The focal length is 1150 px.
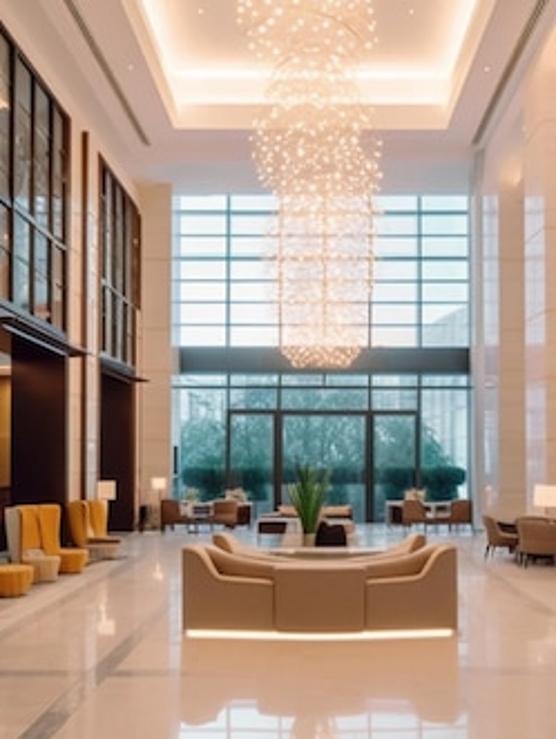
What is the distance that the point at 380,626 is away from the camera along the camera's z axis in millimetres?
9444

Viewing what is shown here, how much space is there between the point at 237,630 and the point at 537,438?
9135mm

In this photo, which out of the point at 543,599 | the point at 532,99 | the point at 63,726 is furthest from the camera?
the point at 532,99

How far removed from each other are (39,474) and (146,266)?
8.83 m

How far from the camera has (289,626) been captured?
9349mm

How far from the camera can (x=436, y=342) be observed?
1124 inches

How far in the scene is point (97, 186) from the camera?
20.1 m

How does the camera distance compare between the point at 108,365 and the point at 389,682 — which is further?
the point at 108,365

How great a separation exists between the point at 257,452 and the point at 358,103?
57.5ft

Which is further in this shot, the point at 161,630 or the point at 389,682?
the point at 161,630

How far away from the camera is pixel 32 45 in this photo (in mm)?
15605

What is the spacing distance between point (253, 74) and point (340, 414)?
1066 cm

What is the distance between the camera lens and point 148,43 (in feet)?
54.6

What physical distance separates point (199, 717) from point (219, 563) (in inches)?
120

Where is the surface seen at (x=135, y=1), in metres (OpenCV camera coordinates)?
(-1.90, -4.89, 15.20)

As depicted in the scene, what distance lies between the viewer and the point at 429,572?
947 centimetres

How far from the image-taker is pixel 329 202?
14.3m

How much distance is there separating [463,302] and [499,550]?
10.9 m

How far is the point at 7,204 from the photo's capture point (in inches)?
564

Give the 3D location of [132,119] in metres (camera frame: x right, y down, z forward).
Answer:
(-2.52, -4.35, 19.96)

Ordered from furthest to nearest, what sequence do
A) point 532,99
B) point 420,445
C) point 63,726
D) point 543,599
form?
point 420,445 > point 532,99 > point 543,599 > point 63,726

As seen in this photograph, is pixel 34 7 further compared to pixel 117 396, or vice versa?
pixel 117 396

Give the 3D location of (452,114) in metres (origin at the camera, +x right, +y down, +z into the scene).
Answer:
(3.02, -4.42, 19.77)
